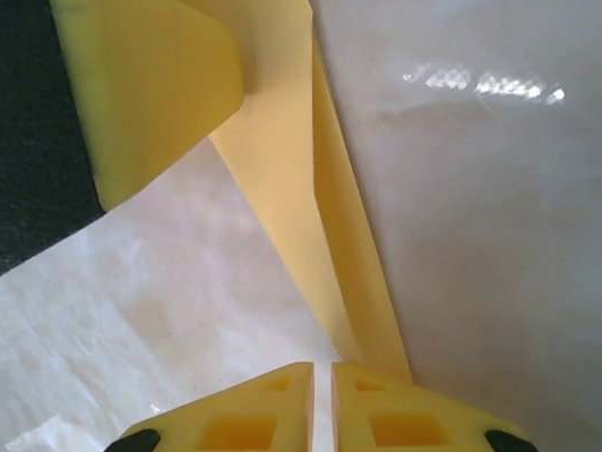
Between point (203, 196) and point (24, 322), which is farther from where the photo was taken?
point (24, 322)

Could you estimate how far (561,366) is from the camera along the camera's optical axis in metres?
0.072

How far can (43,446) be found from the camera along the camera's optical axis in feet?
0.764

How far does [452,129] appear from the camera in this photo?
0.243 ft

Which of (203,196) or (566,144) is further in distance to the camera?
(203,196)

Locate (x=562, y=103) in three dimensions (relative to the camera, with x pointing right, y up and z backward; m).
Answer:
(0.039, 0.018, -0.063)

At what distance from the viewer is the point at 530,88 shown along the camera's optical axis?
2.58 inches

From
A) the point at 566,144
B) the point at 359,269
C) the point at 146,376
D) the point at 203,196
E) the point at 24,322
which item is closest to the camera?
the point at 566,144

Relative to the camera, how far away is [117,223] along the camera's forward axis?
5.58 inches

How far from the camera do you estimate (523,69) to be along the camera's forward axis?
6.5cm

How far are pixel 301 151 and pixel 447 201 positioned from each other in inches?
1.26

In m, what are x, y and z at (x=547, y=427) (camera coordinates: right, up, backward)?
(0.043, -0.035, -0.076)

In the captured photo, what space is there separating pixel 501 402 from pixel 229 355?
7.1 cm

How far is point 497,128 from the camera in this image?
0.070 m

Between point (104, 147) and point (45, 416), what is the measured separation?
0.216 m

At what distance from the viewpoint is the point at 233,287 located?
11.6 cm

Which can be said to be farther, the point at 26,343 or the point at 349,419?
the point at 26,343

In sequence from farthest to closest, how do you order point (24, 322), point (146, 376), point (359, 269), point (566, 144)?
1. point (24, 322)
2. point (146, 376)
3. point (359, 269)
4. point (566, 144)

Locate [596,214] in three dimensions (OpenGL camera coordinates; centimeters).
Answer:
(4.4, 0.2, -6.4)

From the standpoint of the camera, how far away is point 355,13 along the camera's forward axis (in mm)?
79

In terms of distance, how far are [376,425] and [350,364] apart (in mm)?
18

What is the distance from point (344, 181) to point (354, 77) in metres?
0.020
